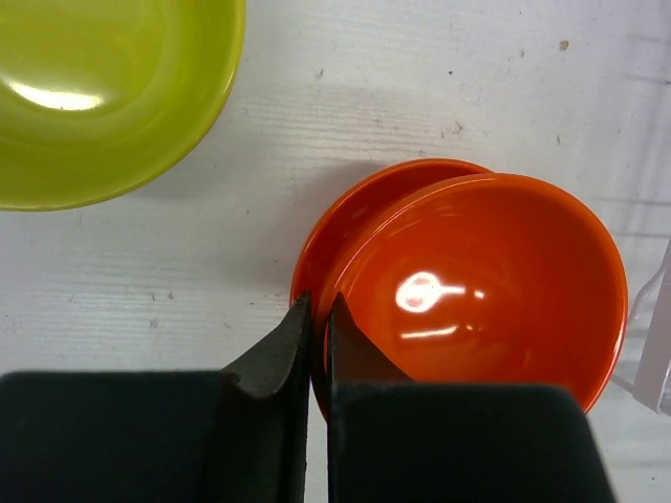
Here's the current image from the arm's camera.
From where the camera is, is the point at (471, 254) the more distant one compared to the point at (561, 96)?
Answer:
Nope
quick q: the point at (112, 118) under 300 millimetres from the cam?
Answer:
Yep
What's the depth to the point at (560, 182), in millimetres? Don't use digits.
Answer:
Two hundred twenty-five millimetres
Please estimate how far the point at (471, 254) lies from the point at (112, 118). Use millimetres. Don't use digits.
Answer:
One hundred forty-nine millimetres
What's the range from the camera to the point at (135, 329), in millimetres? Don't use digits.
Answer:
One hundred ninety-five millimetres
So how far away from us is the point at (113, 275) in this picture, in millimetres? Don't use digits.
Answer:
One hundred eighty-seven millimetres
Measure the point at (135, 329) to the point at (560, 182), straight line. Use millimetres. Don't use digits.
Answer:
Two hundred thirty-five millimetres
